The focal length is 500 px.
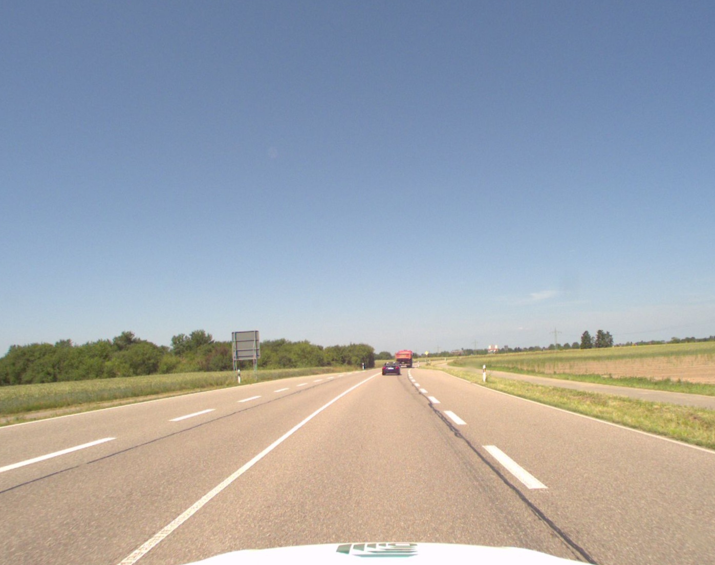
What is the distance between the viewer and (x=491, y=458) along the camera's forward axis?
7.37m

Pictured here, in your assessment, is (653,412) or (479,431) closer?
(479,431)

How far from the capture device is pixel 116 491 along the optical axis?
5.75m

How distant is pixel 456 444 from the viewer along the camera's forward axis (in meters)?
8.40

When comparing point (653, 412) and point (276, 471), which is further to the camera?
point (653, 412)

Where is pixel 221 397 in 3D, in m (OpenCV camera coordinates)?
(-5.96, 4.99, 21.37)

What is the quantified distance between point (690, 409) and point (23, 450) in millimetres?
15514

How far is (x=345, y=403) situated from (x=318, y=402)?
126cm

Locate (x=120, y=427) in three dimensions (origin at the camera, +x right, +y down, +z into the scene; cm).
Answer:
(-575, 346, 1180)

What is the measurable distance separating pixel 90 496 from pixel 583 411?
12.5 meters

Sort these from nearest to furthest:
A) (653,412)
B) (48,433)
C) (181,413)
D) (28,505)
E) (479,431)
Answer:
(28,505) < (479,431) < (48,433) < (653,412) < (181,413)

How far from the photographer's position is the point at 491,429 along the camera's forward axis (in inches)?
408

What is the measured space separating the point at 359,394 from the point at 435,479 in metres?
16.3

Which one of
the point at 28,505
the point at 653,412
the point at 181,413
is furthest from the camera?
the point at 181,413

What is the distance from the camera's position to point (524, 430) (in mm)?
10087

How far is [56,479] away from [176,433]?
418cm

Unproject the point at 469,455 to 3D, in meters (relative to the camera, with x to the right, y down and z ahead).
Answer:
(1.77, 2.70, 7.52)

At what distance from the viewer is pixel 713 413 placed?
38.6ft

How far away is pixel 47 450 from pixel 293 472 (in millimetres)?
5121

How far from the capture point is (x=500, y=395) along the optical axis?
2066 cm

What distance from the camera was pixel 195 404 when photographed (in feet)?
60.2

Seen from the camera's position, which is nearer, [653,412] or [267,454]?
[267,454]

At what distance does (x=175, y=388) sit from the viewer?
42.0 m
